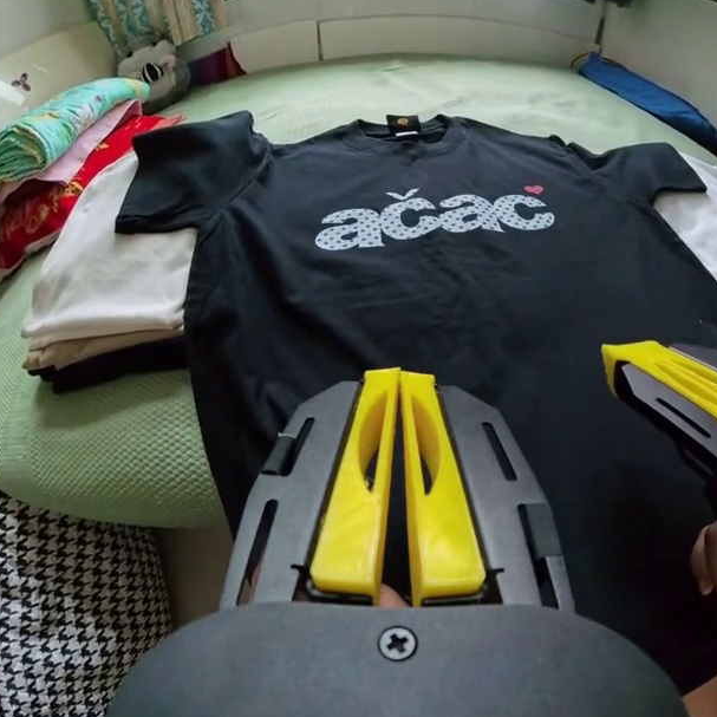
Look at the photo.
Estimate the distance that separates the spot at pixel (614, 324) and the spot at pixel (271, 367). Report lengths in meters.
roughly 0.327 m
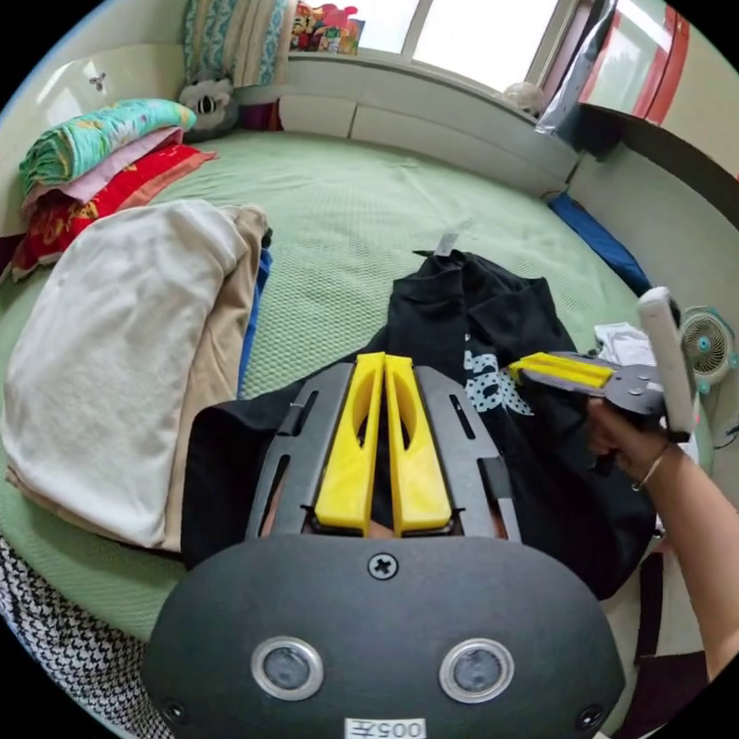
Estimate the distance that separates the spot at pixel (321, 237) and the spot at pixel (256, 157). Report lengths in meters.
roughly 0.630 m
